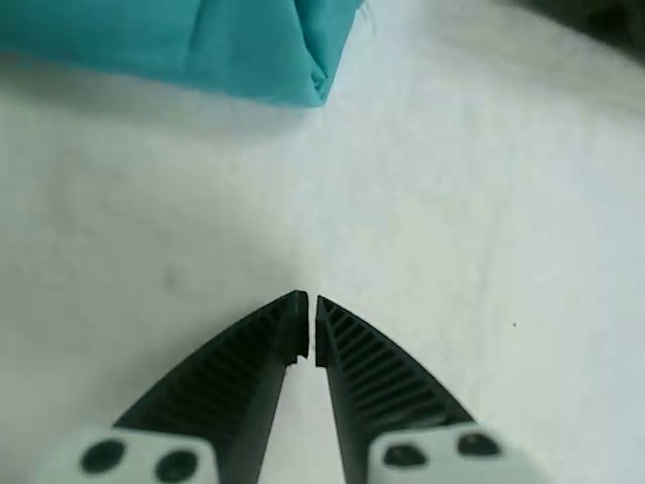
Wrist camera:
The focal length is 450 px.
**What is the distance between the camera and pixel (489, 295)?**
around 14.5 cm

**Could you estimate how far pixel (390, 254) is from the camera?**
around 13.9 cm

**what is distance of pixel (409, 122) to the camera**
around 14.1 cm

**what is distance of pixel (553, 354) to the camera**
around 14.8 cm

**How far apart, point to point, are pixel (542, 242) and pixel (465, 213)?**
around 2.8 cm

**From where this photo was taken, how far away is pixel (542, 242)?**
around 14.8 cm

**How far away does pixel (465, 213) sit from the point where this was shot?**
around 14.4 cm

